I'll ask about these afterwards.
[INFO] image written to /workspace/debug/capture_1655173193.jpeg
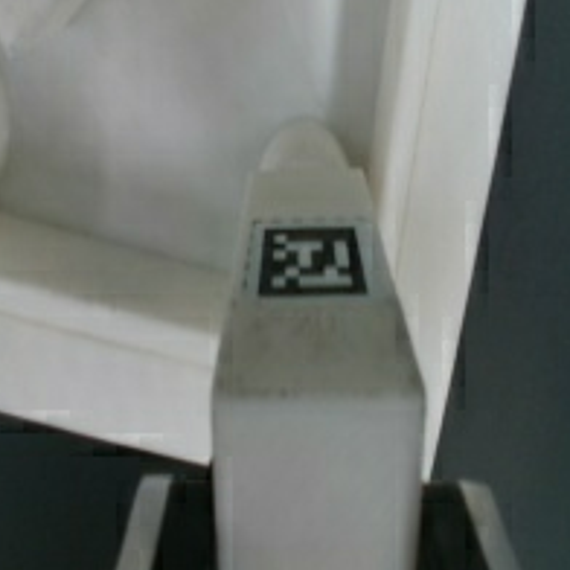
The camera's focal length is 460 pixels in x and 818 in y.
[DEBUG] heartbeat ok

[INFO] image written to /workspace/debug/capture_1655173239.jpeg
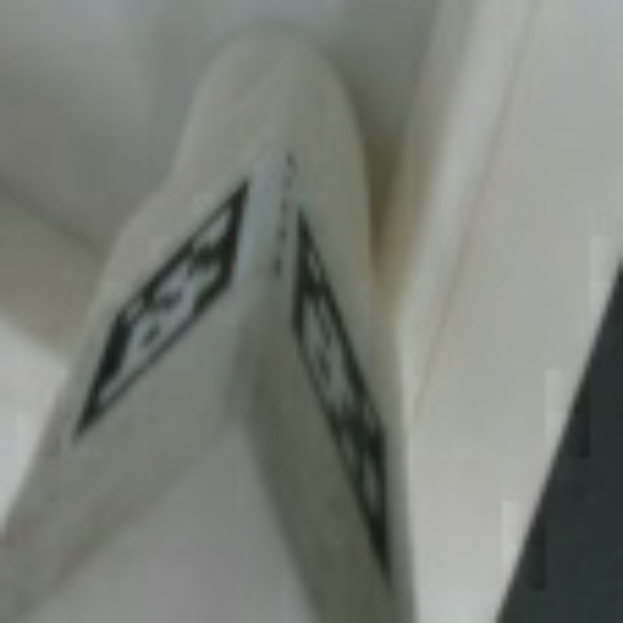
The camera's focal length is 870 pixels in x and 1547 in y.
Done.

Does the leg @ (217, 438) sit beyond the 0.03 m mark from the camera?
Yes
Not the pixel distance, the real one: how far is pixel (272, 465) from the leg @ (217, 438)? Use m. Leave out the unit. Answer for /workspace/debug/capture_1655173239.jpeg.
0.005
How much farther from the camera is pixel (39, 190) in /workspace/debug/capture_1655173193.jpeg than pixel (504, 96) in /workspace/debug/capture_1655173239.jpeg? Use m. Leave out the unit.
0.032
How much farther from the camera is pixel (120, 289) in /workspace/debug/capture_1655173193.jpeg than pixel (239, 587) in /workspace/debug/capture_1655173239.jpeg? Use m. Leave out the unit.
0.077
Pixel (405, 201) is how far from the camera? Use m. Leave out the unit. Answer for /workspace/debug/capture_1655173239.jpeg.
0.138
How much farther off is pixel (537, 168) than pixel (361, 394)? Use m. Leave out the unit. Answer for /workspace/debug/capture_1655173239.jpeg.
0.022
